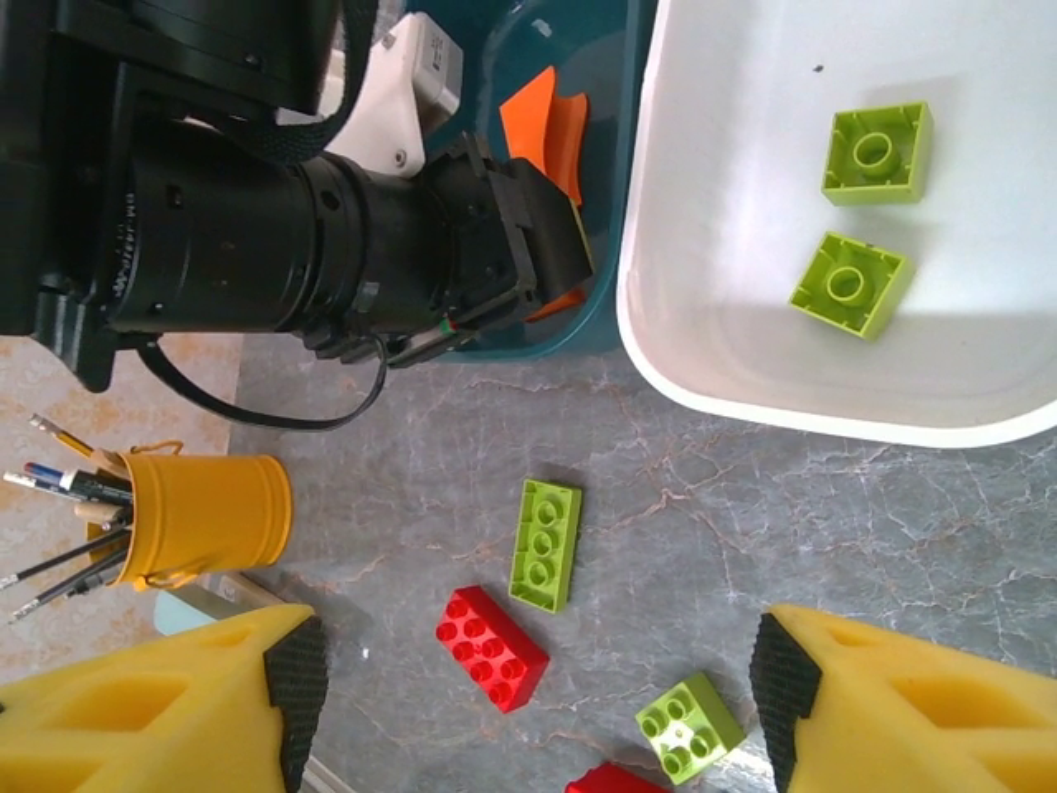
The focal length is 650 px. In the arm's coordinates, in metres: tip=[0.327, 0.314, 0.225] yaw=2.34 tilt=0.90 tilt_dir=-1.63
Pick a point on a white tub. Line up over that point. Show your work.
White tub: at (729, 210)
Where the gripper would land: (883, 545)
Offset right in the image ~ -0.050 m
Offset up in the image ~ 0.148 m
Image right, in the arm's axes = (cos(yaw), sin(yaw)) = (cos(2.34), sin(2.34)) = (-0.696, 0.718)
Image up, in the arm's axes = (-sin(yaw), cos(yaw)) = (-0.718, -0.696)
Move = offset right * image right + offset up * image up = -0.050 * (-0.696, 0.718) + 0.148 * (-0.718, -0.696) = (-0.071, -0.139) m
New position = tip + move = (0.327, 0.314) + (-0.071, -0.139) = (0.256, 0.175) m
Length of the move = sqrt((-0.071)**2 + (-0.139)**2) = 0.156 m
Already lined up (within 0.02 m)? 0.156 >= 0.02, so no
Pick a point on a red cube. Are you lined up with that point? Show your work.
Red cube: at (501, 660)
Where the gripper would land: (883, 545)
Offset right in the image ~ -0.182 m
Offset up in the image ~ -0.066 m
Image right, in the arm's axes = (cos(yaw), sin(yaw)) = (cos(2.34), sin(2.34)) = (-0.696, 0.718)
Image up, in the arm's axes = (-sin(yaw), cos(yaw)) = (-0.718, -0.696)
Move = offset right * image right + offset up * image up = -0.182 * (-0.696, 0.718) + (-0.066) * (-0.718, -0.696) = (0.174, -0.085) m
New position = tip + move = (0.327, 0.314) + (0.174, -0.085) = (0.501, 0.229) m
Length of the move = sqrt(0.174**2 + (-0.085)**2) = 0.194 m
Lined up (within 0.02 m)? 0.194 >= 0.02, so no
